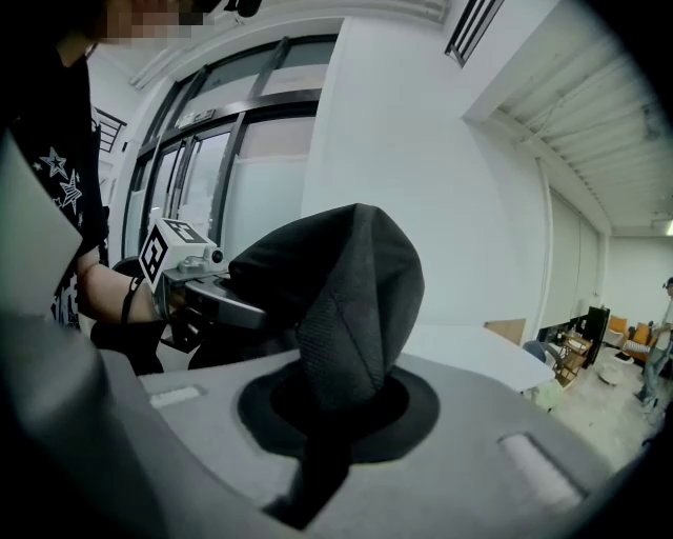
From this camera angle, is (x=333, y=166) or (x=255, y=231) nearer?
(x=333, y=166)

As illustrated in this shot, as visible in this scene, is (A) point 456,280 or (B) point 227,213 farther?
(B) point 227,213

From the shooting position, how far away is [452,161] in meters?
0.896

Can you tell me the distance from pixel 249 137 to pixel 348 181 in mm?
1376

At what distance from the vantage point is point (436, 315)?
3.171 feet

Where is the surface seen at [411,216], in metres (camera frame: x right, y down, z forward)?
(0.474, -0.321, 0.949)

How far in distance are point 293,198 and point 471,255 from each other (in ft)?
4.905

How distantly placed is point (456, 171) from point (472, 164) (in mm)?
198

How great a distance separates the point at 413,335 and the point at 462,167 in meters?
1.228

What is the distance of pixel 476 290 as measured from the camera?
3.140ft

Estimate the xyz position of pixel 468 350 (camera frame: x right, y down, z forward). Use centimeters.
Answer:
(63.7, 41.1, 59.5)

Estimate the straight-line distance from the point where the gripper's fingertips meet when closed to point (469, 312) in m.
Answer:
1.343

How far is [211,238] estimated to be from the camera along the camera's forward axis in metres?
1.290

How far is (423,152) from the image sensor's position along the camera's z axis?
0.909 m

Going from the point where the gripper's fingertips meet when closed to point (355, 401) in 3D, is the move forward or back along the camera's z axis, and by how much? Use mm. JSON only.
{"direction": "back", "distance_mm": 40}

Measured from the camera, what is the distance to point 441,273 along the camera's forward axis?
95.5 centimetres

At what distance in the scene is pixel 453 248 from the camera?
0.943 meters

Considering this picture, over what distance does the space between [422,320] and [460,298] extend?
13.02 inches

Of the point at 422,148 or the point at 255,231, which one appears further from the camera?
the point at 255,231

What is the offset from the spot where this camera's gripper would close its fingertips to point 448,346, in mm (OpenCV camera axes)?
(550, 345, 535)

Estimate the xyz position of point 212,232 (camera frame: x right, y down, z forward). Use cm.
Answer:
(-121.0, -32.7, 128.6)

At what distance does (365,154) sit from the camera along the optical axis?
93.7 cm

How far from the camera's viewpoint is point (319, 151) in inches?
36.97

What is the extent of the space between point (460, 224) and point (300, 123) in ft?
5.680

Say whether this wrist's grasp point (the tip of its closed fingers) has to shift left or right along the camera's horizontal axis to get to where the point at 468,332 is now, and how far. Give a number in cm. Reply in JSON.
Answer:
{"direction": "right", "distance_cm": 82.2}
